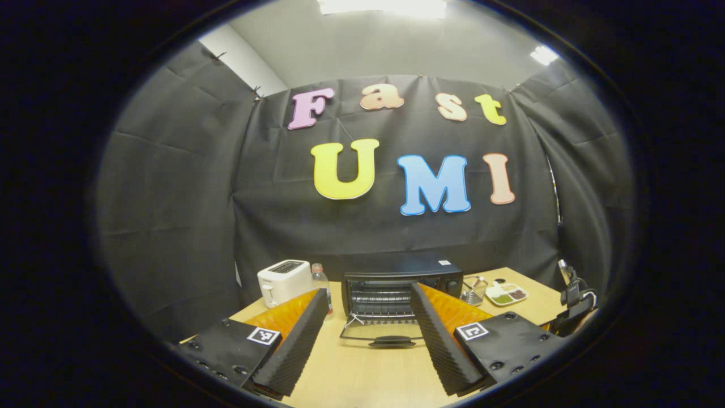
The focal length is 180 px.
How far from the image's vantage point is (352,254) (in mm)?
821

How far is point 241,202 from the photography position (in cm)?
87.1

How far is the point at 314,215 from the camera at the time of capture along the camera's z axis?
85.0 centimetres

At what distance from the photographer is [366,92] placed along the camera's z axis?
91.4cm

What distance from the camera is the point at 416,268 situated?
49.4cm

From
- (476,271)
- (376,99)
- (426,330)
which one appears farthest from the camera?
(376,99)

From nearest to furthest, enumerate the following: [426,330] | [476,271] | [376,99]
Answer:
[426,330] < [476,271] < [376,99]

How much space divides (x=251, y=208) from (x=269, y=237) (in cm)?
21.1

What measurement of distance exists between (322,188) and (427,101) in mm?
845

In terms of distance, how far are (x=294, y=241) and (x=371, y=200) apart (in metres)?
0.443

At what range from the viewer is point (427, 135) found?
83.9cm

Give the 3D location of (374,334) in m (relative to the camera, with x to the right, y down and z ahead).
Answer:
(0.035, 0.414, 0.403)

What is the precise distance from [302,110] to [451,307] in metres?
1.256

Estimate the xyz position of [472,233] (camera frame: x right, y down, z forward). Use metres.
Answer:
(0.539, 0.137, 0.767)

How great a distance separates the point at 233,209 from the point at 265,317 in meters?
0.987

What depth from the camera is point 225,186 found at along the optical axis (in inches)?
29.96

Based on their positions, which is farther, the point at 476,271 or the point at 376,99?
the point at 376,99

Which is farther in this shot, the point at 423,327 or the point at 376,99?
the point at 376,99

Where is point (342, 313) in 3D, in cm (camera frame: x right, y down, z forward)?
(-7.2, 42.2, 54.3)

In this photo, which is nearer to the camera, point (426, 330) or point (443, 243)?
point (426, 330)

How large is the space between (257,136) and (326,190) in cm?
65.8

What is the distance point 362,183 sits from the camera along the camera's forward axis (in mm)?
838

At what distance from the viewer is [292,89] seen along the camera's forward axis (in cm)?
98.9
